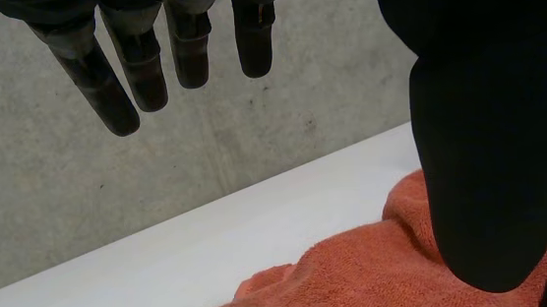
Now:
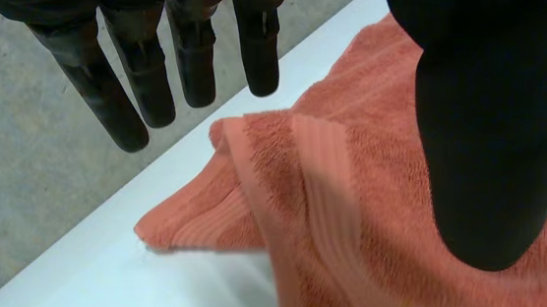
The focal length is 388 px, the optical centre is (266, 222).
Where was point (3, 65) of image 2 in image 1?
[22, 138]
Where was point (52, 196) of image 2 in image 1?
[20, 246]
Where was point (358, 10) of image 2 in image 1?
[317, 169]
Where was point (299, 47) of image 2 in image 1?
[265, 183]
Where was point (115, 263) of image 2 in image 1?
out of view
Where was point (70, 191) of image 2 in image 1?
[37, 246]
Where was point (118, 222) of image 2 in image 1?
[66, 286]
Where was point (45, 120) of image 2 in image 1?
[39, 185]
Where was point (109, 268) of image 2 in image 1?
out of view
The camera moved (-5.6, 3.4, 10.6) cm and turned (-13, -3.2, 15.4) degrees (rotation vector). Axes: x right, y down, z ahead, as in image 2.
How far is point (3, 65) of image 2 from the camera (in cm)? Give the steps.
Match in image 1: (22, 138)
Lens distortion: small
Corrected for the turn = (22, 138) rotated by (13, 3.2, -15.4) degrees = (13, 115)
Shift in y = 115 - 65 = 50 px
Pixels from centre = 115 - 222 = -107 px
Depth = (focal length × move down - pixels from centre × move ahead) / shift = (388 × 3.4 - (-107) × 10.6) / 50 = (1319.2 - (-1134.2)) / 50 = 2453.4 / 50 = 49.1 cm
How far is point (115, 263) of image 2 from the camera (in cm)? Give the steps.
Match in image 1: out of view, so can't triangulate
Depth ≈ 42.2 cm
